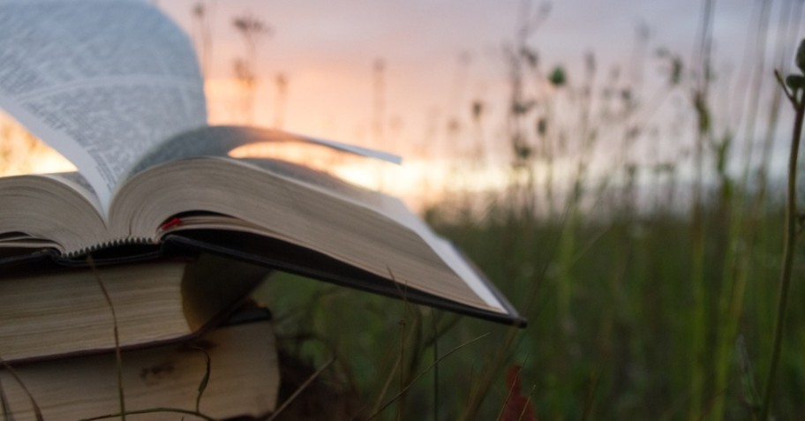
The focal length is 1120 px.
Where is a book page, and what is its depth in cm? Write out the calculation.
Position in the image: (238, 139)
Edges: (132, 168), (400, 157)
Apparent span = √((400 - 132)² + (168 - 157)²) = 268 px
Actual span ≈ 12.0 cm
Distance from the camera = focal length · actual span / apparent span = 1120 · 12.0 / 268 = 50.1 cm
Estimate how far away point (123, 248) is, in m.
0.476
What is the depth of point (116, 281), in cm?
47.1
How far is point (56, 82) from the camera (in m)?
0.550
